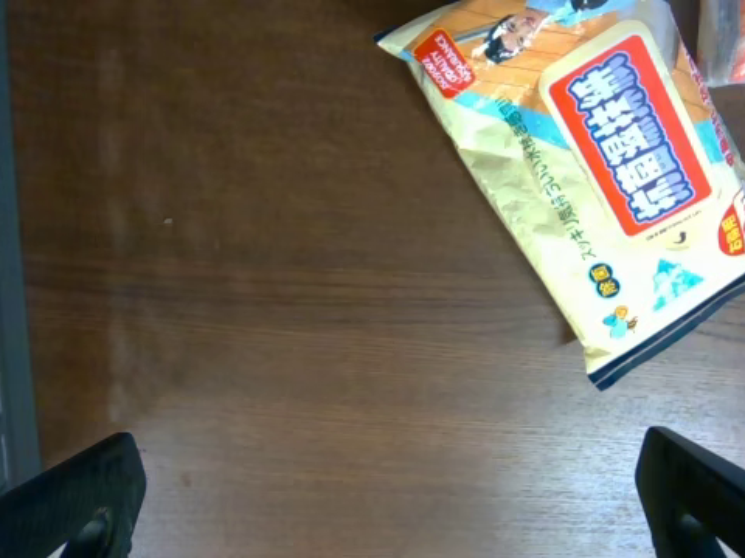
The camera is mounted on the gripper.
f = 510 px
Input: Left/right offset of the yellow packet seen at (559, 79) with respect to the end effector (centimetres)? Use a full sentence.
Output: With respect to the gripper tips, the lateral displacement of the yellow packet seen at (559, 79) is 7.7 centimetres to the right.
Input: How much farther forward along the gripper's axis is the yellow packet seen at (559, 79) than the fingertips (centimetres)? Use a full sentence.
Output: The yellow packet seen at (559, 79) lies ahead of the gripper tips, along the gripper axis, by 17.8 centimetres.
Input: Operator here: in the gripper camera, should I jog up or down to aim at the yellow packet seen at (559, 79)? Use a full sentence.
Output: To point straight at the yellow packet seen at (559, 79), the robot's hand shifts in its camera picture up.
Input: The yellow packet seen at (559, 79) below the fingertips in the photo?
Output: No.
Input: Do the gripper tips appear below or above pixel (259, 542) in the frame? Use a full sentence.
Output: In the frame, the gripper tips are above pixel (259, 542).
